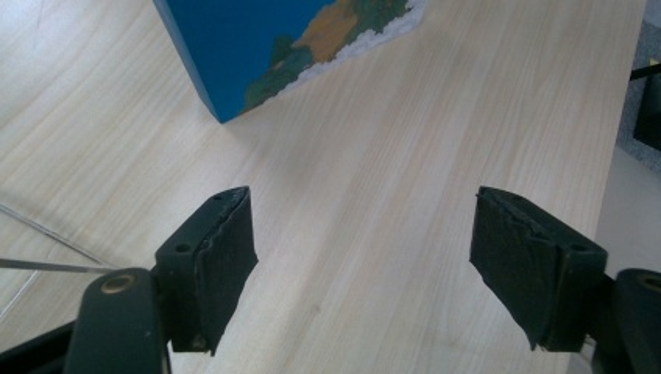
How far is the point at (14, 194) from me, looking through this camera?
Looks like 7.7 in.
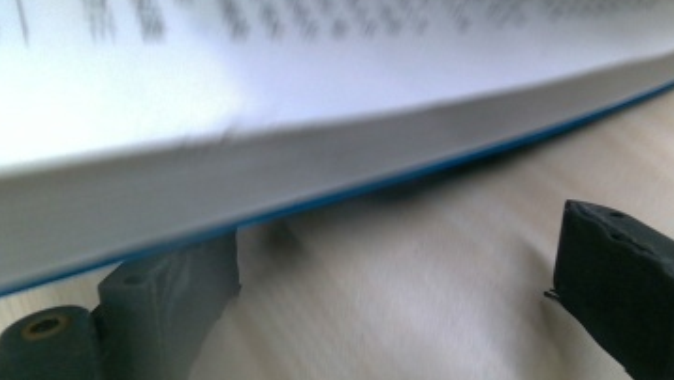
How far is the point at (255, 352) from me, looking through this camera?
Looks like 3.9 in.
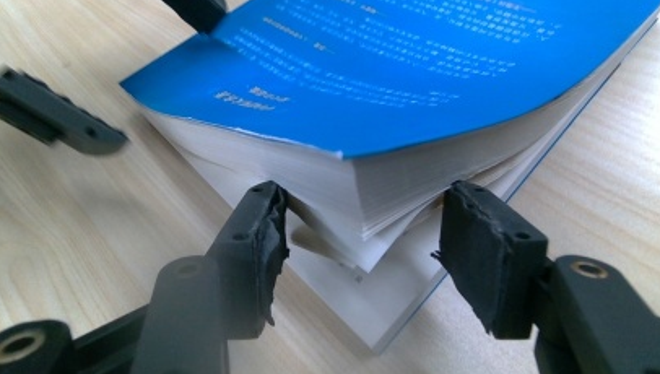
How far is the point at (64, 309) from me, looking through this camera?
Looks like 5.8 in.
